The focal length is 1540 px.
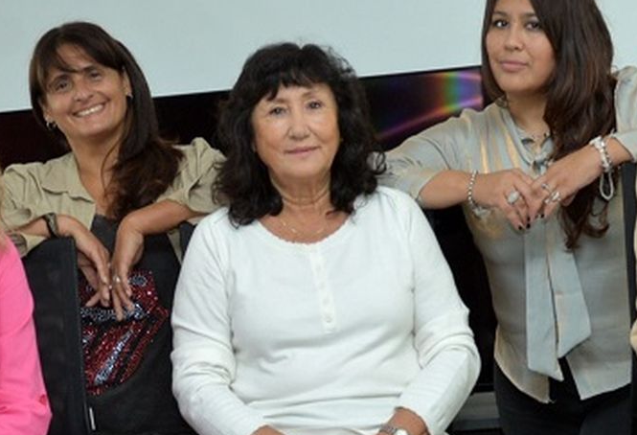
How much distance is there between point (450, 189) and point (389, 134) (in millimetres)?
717

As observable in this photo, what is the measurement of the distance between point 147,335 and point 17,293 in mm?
370

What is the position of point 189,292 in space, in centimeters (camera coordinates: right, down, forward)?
(-23, 14, 277)

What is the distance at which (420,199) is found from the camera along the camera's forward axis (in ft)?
9.49

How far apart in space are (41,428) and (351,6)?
60.6 inches

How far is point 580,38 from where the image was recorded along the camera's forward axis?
290 cm

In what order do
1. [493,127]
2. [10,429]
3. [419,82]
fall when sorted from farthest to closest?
[419,82] → [493,127] → [10,429]

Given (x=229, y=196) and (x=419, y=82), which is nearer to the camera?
(x=229, y=196)

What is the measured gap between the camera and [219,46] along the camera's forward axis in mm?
3745

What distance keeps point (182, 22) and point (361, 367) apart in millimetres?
1362

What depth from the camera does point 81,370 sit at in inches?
107

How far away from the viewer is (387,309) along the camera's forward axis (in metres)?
2.71

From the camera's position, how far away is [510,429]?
2.95 meters

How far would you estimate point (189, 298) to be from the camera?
2.76 m

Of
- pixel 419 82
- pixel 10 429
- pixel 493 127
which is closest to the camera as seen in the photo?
pixel 10 429

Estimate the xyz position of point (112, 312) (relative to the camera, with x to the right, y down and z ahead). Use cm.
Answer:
(-39, 18, 291)

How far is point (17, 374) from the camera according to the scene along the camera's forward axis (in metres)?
2.59

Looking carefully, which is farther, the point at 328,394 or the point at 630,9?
the point at 630,9

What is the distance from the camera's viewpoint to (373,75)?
12.1 ft

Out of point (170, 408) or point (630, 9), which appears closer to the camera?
point (170, 408)

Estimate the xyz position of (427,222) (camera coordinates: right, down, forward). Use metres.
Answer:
(0.20, 0.01, 2.82)

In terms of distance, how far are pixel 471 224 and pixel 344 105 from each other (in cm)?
35

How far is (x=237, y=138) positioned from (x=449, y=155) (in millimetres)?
449
